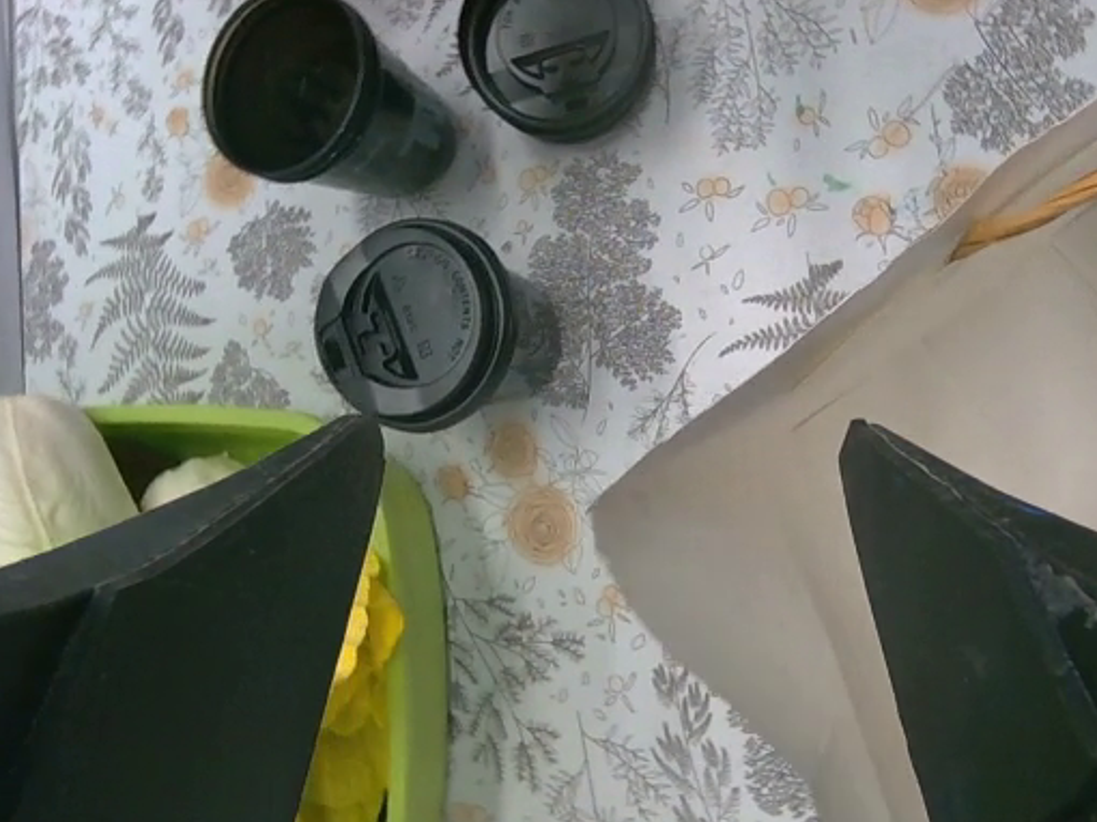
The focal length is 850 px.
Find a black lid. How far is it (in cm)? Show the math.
Location: (558, 31)
Endpoints: (459, 38), (654, 38)
Apparent span = 654 − 459 = 195 px
True span ≈ 9.5 cm
Distance = focal length × true span / apparent span = 850 × 9.5 / 195 = 41.4 cm
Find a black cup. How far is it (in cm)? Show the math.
Location: (308, 100)
Endpoints: (253, 173), (382, 50)
Apparent span = √((382 − 253)² + (173 − 50)²) = 178 px
True span ≈ 8.2 cm
Distance = focal length × true span / apparent span = 850 × 8.2 / 178 = 39.2 cm
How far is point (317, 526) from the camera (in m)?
0.119
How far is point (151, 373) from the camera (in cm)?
52.1
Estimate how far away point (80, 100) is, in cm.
55.8
